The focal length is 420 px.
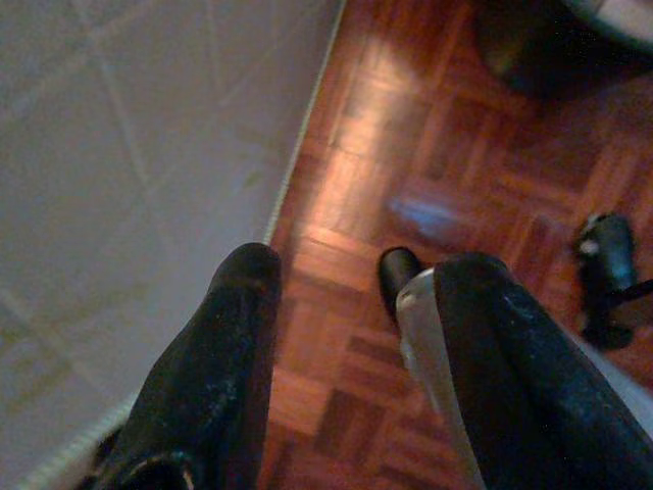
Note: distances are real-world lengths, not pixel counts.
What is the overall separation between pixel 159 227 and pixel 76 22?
0.127 m

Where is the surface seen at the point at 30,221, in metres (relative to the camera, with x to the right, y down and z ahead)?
(-0.128, -0.011, 0.173)

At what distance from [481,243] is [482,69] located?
0.847 ft

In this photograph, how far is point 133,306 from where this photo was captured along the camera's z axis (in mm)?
266

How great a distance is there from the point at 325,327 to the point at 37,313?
19.61 inches

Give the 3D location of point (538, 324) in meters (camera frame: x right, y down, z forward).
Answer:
(0.034, 0.013, 0.067)

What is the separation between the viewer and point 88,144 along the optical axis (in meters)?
0.190

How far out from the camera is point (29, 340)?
19.5 centimetres

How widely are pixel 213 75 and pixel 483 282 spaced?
0.253 metres

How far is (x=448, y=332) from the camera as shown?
96mm

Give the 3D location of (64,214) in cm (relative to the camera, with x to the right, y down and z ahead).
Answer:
(-12.5, -1.5, 19.0)

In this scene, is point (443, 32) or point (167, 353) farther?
point (443, 32)

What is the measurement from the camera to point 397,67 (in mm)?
610

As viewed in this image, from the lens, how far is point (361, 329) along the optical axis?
65.8cm

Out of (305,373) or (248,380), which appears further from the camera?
(305,373)

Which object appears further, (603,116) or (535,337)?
(603,116)

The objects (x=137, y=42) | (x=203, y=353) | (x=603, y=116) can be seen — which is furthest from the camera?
(x=603, y=116)

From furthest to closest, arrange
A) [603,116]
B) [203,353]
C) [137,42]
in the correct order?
[603,116]
[137,42]
[203,353]

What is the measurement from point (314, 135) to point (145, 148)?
42.6 cm

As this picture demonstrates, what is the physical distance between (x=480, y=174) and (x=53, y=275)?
570mm

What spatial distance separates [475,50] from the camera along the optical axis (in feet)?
1.956

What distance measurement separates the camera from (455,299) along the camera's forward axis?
0.299 feet

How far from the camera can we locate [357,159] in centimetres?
63.2
